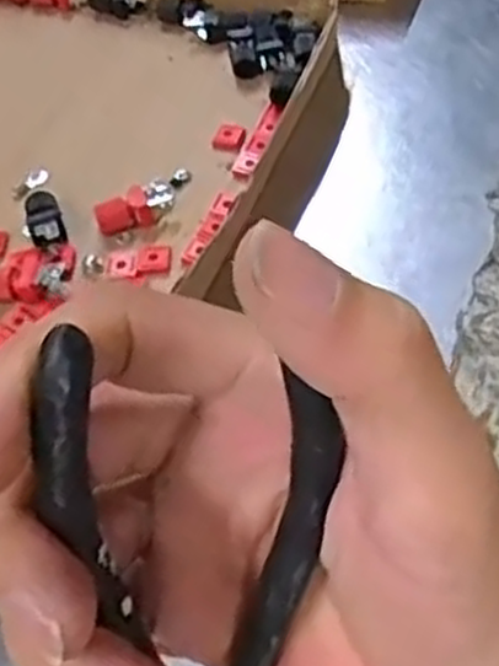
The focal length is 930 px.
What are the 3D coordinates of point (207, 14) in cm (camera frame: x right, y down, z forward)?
(-2.3, -16.7, 47.7)

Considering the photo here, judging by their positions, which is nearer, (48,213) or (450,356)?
(450,356)

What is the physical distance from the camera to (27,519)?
176mm

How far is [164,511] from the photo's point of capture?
0.206 metres

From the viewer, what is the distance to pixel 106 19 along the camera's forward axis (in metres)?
0.510

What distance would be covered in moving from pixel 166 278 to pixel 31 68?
17.4cm

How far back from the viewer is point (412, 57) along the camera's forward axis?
46.9 cm

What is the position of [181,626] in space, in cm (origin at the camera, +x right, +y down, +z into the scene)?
(-1.4, 6.2, 21.9)

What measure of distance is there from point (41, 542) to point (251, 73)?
0.330 meters

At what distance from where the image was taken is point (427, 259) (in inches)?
15.41

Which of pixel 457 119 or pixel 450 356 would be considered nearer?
pixel 450 356

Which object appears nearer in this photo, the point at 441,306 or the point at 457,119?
the point at 441,306

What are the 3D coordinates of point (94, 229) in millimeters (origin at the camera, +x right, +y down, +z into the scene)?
(-66, -46, 412)

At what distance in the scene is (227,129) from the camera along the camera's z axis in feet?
1.436

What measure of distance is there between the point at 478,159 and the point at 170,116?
6.00 inches

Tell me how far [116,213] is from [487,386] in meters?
0.172

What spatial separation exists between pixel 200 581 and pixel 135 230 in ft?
0.736

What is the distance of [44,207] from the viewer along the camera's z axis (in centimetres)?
40.8

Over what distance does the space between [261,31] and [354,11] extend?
0.221 ft

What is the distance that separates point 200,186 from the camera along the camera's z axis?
0.424 m

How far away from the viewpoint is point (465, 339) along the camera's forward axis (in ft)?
1.198
